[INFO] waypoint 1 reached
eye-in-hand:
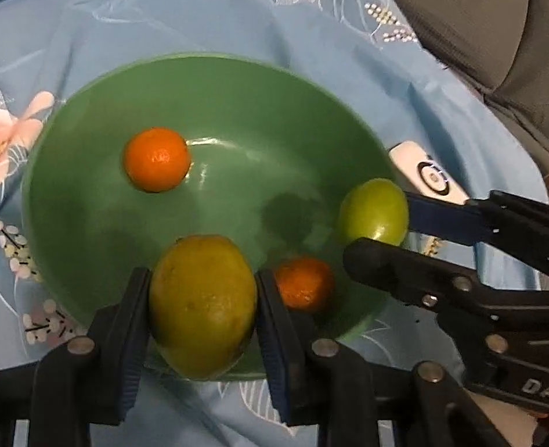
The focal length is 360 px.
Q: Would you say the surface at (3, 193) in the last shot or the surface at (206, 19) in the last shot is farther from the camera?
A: The surface at (206, 19) in the last shot is further away.
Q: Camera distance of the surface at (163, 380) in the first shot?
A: It's 16.2 cm away.
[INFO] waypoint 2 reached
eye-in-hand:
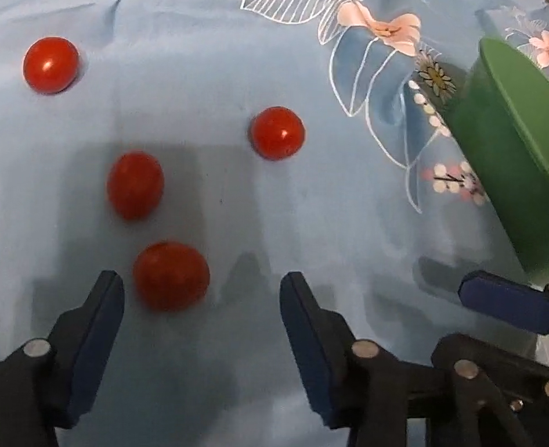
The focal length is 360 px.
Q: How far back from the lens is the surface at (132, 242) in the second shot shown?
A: Approximately 14.2 cm.
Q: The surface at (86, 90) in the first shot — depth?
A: 17.7 cm, roughly.
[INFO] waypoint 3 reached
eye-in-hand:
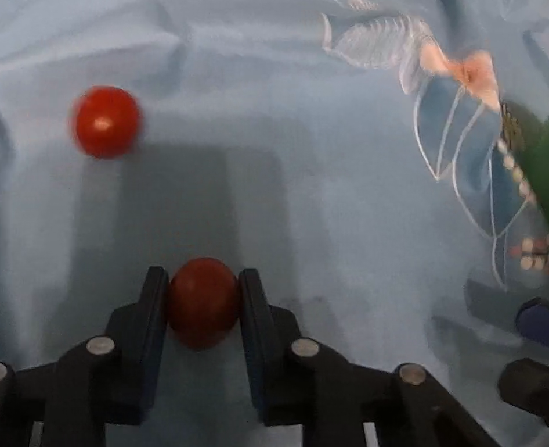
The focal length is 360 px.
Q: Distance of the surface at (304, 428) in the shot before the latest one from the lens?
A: About 13.5 cm from the camera.
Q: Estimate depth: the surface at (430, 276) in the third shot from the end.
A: Roughly 11.8 cm from the viewpoint.
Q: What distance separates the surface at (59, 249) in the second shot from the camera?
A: About 12.8 cm.
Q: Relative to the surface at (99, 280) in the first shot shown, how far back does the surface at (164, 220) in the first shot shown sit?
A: 4.2 cm, approximately.
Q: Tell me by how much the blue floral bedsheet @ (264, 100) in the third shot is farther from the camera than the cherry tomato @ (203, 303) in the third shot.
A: 7.1 cm farther.
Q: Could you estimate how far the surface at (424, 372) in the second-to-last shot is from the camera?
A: Estimated at 8.2 cm.
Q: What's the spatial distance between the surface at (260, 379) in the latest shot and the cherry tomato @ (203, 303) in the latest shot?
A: I'd say 3.5 cm.
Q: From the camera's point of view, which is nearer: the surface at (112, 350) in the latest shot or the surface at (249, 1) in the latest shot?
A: The closer one is the surface at (112, 350) in the latest shot.
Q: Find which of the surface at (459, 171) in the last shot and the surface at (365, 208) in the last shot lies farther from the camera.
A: The surface at (459, 171) in the last shot is further.
